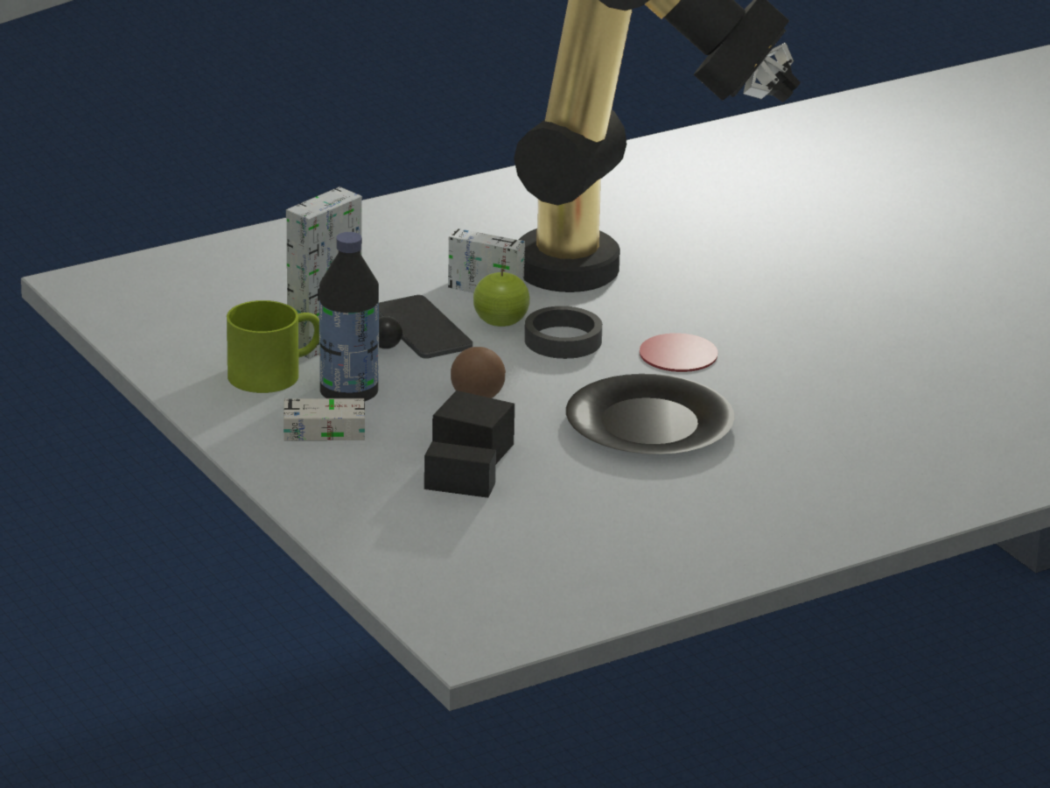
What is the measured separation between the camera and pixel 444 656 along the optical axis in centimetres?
367.5

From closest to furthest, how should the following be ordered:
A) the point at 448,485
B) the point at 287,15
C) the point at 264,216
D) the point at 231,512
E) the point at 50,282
1. the point at 448,485
2. the point at 50,282
3. the point at 231,512
4. the point at 264,216
5. the point at 287,15

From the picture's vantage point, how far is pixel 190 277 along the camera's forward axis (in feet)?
14.59

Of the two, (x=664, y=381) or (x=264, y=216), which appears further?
(x=264, y=216)

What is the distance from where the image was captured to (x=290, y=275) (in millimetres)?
4227

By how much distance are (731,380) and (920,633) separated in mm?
1392

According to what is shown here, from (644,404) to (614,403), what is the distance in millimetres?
35

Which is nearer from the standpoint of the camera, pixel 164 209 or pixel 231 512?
pixel 231 512

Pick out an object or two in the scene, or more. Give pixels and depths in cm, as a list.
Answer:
- plate (649,413): 414.8 cm
- box (324,419): 406.5 cm

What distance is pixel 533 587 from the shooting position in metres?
3.80

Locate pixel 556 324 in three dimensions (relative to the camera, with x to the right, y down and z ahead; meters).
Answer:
(0.038, -0.086, 4.348)

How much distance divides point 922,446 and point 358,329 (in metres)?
0.67

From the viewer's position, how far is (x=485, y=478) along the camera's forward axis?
3.96 meters

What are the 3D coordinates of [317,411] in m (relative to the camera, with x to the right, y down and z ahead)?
(-0.241, 0.021, 4.077)

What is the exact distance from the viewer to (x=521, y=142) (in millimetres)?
4375

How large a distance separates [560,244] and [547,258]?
0.99 inches

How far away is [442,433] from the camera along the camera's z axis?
4031 mm

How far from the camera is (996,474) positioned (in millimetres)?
4046
